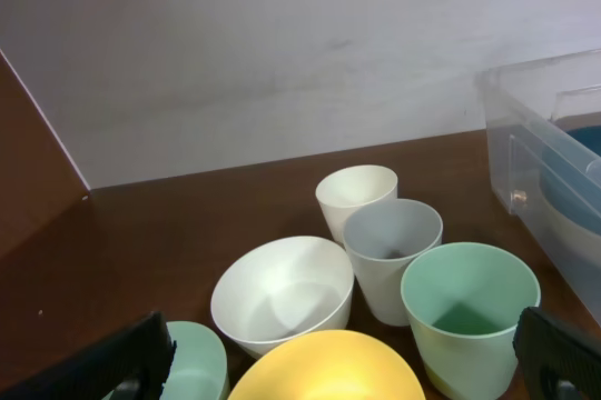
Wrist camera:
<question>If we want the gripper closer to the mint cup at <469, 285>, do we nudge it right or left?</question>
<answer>right</answer>
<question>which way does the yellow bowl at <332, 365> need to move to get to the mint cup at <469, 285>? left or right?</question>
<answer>right</answer>
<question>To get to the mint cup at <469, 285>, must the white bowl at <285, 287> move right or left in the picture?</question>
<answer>right</answer>
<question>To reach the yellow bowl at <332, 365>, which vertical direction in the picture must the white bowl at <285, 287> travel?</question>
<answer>down</answer>
